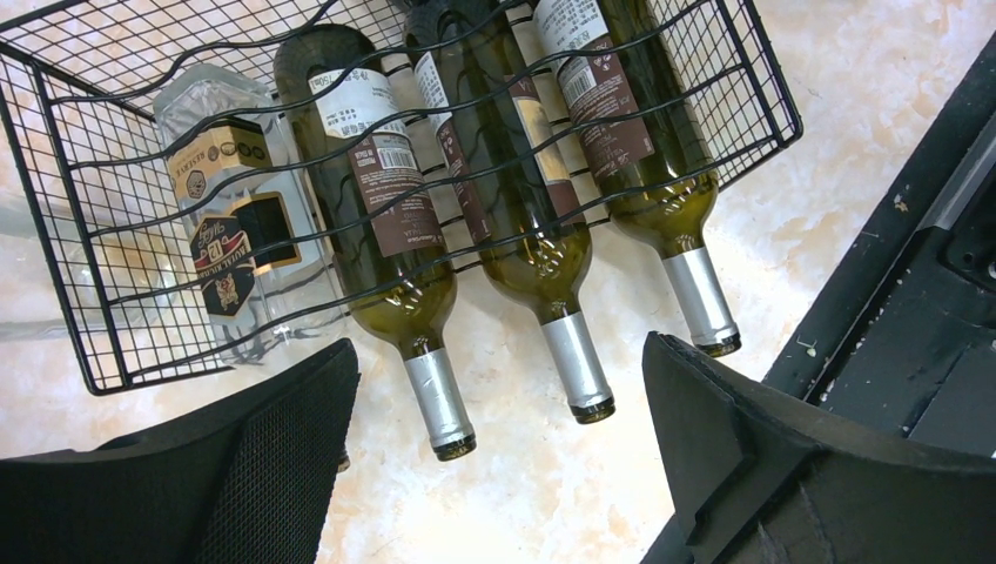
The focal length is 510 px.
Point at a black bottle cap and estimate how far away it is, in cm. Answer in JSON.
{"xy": [599, 411], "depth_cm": 31.7}
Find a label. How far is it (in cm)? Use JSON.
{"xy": [229, 146], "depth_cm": 32.2}
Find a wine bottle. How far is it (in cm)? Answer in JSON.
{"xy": [392, 243], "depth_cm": 30.8}
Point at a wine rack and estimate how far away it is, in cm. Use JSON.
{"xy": [94, 53], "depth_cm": 41.4}
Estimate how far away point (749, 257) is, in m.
0.378
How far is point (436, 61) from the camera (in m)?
0.319
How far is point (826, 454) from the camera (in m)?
0.067
